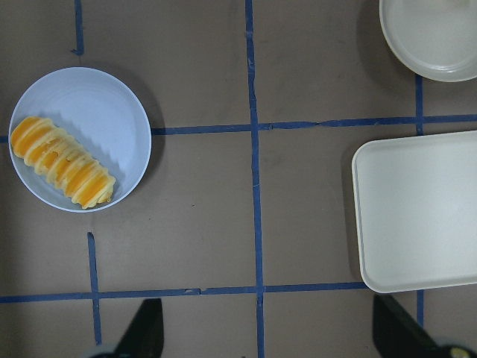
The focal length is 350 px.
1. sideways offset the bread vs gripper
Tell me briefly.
Should be 0.269 meters left.
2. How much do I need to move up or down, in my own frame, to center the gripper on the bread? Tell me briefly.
Target offset 0.064 meters up.
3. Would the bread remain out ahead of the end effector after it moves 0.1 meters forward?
Yep.
